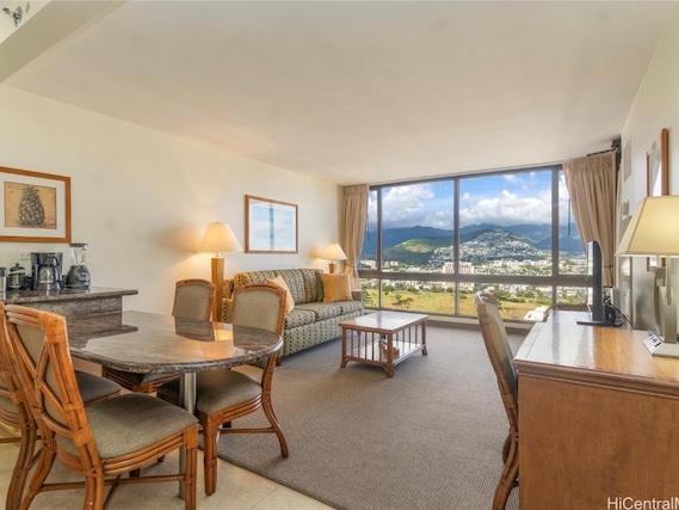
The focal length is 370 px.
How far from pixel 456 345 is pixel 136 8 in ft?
14.9

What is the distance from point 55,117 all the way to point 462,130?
12.3 ft

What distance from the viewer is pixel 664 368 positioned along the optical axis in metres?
1.38

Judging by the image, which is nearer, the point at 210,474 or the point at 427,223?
the point at 210,474

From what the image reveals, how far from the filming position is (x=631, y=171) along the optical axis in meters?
3.38

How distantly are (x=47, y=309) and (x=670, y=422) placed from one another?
3169 mm

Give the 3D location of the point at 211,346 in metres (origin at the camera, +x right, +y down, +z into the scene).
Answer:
(-0.59, 0.43, 1.70)

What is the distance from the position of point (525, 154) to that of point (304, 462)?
4.53 metres

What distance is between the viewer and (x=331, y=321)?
4.81m

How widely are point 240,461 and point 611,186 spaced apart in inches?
202

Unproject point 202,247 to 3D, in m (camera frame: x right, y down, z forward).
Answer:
(-1.50, -0.08, 4.00)

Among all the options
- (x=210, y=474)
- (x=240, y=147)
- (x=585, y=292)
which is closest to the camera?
(x=210, y=474)

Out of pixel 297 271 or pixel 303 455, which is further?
pixel 297 271

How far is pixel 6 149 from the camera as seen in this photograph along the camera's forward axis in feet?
8.99

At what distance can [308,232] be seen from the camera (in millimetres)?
6131

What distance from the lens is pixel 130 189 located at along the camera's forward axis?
3.55 m

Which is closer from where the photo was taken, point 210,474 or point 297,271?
point 210,474

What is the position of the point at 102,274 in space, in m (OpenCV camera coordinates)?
(-2.16, 0.17, 3.30)

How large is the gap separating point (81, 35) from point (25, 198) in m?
1.47

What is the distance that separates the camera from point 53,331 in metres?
1.22

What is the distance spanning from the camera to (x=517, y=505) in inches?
70.8

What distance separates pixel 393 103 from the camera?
3.17 meters

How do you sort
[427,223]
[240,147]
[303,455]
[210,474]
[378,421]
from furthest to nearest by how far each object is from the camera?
1. [427,223]
2. [240,147]
3. [378,421]
4. [303,455]
5. [210,474]
